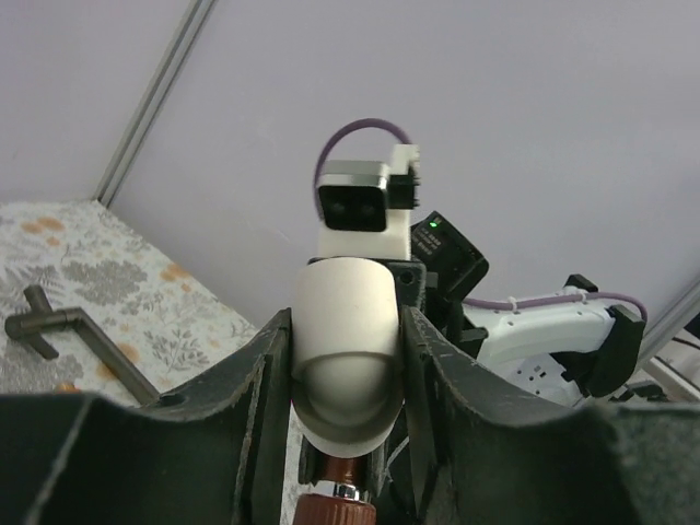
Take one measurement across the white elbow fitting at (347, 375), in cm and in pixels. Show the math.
Actual size ≈ 6.2 cm
Edge pixels: (347, 257), (347, 456)
Size in the image = 456 − 257 = 199 px
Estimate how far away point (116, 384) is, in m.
0.531
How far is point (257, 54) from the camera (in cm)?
79.7
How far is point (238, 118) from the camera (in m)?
0.825
